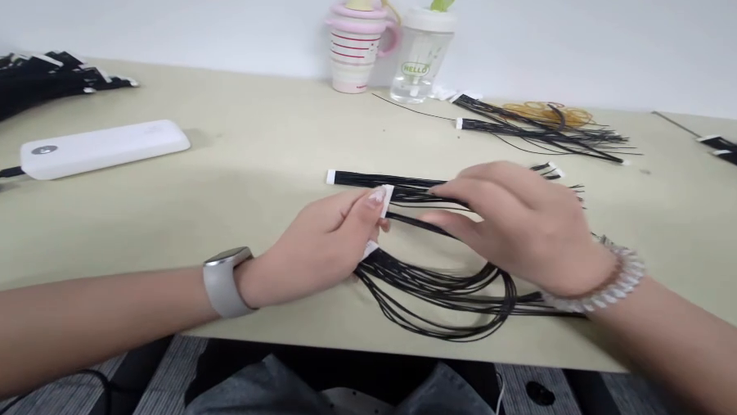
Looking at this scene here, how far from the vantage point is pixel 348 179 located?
31.6 centimetres

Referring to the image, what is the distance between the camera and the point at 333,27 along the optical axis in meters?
0.407

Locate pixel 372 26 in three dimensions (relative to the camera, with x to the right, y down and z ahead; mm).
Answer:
(6, -388, 395)

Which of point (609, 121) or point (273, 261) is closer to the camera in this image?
point (273, 261)

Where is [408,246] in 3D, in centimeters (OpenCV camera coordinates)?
(3.7, 4.7, 26.0)

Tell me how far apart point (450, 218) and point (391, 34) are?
20.08 inches

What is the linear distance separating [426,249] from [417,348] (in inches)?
3.91

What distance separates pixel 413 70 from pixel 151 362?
0.631 m

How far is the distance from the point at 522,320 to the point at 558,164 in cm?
30.2

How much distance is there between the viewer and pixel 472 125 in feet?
1.482

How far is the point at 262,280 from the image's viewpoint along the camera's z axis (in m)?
0.162

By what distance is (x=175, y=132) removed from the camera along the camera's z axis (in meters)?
0.319

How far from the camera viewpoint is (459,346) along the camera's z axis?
22.5 centimetres

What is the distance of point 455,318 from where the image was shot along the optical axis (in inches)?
8.80

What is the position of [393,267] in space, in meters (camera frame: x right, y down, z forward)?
(0.018, 0.056, 0.198)

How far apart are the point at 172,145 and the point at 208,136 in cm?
5.7

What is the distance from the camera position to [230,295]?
16.2cm

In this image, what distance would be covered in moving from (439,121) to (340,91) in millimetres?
220

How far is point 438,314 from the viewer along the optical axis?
0.223m

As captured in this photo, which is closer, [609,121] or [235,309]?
[235,309]
